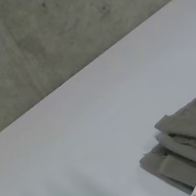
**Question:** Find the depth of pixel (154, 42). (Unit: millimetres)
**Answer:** 645 mm

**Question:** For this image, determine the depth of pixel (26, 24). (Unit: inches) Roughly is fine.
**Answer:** 26 in

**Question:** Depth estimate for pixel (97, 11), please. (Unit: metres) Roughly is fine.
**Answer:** 0.73 m

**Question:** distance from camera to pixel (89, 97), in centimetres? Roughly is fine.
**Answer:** 58 cm

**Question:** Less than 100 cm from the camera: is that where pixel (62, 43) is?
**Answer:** yes

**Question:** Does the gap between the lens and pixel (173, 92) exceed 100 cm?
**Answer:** no

